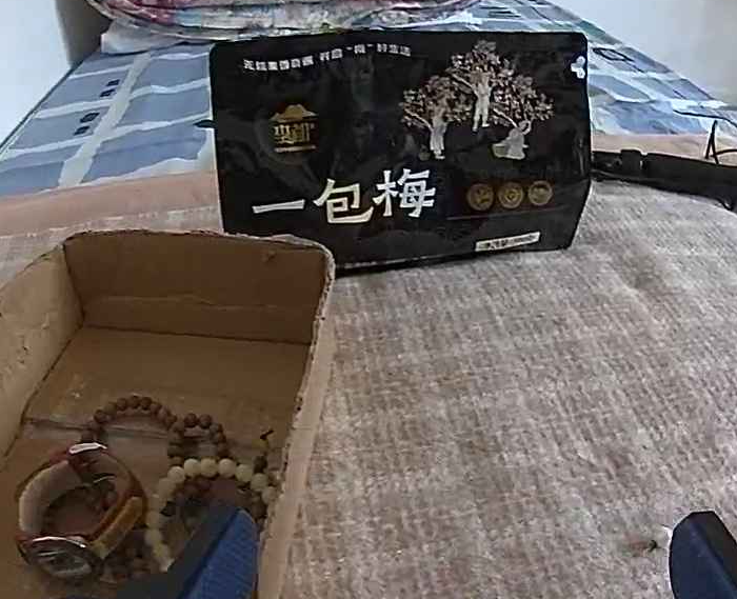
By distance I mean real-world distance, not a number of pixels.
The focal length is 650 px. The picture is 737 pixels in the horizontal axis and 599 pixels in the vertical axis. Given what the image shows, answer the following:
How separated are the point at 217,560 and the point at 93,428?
228 millimetres

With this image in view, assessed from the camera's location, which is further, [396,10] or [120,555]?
[396,10]

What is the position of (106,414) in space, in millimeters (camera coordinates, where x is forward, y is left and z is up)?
(300, 131, -54)

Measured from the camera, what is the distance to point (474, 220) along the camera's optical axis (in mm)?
410

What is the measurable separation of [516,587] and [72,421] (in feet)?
0.74

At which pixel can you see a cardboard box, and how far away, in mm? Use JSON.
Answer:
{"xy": [300, 418], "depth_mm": 240}

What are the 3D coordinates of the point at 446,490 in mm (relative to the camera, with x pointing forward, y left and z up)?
(275, -34, -83)

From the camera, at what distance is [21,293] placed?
314mm

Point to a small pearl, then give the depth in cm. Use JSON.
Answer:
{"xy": [649, 543], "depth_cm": 24.2}

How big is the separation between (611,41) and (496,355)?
101.2 cm

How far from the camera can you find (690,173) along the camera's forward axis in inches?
20.23

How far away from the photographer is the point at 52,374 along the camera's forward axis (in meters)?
0.33

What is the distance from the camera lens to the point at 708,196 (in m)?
0.52

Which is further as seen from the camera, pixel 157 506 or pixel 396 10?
pixel 396 10

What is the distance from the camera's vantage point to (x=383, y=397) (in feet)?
1.06

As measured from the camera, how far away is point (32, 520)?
9.41 inches

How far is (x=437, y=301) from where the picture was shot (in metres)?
0.39

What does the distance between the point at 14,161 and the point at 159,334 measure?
0.46 m

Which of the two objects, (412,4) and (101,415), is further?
(412,4)
